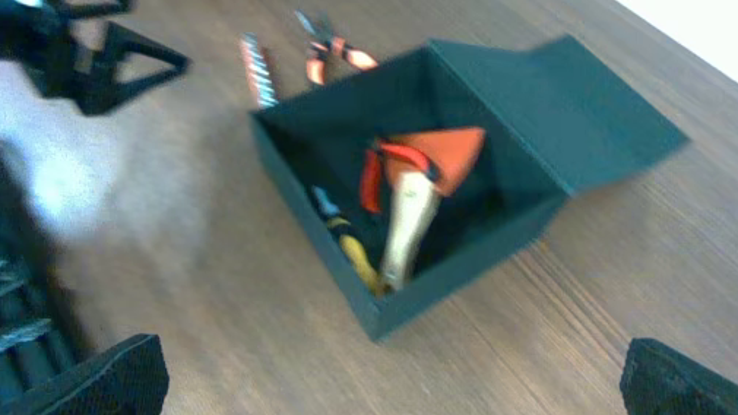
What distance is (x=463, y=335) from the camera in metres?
0.391

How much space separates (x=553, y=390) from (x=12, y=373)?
0.396m

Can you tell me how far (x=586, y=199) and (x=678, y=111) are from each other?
0.637 feet

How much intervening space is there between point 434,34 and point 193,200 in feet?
1.143

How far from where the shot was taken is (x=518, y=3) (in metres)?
0.623

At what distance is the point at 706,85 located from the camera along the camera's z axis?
1.843 ft

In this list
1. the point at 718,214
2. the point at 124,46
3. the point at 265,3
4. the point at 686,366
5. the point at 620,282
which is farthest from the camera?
the point at 265,3

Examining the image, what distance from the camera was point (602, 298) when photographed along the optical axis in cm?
41.2

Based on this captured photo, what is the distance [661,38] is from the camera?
60.3 cm

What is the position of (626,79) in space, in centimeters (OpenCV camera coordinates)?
(31.6, -15.7, 55.8)

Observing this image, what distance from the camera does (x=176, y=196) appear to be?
1.462 ft

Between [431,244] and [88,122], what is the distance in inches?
14.30

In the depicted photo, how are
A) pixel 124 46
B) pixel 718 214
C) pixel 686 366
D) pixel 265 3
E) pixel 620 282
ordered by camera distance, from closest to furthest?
pixel 686 366
pixel 124 46
pixel 620 282
pixel 718 214
pixel 265 3

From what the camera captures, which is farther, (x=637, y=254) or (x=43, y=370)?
(x=637, y=254)

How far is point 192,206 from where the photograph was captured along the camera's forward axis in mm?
441

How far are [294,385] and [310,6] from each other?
451 mm

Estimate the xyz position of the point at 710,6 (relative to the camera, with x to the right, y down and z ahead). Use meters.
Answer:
(0.426, -0.250, 0.553)

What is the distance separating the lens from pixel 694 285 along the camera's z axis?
16.61 inches

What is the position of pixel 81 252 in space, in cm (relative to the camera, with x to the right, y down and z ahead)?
(-24.3, 3.7, 41.4)

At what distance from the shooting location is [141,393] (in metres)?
0.090

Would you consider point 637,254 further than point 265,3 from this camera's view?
No

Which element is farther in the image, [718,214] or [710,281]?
[718,214]

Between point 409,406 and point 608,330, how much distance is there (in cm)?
18.3
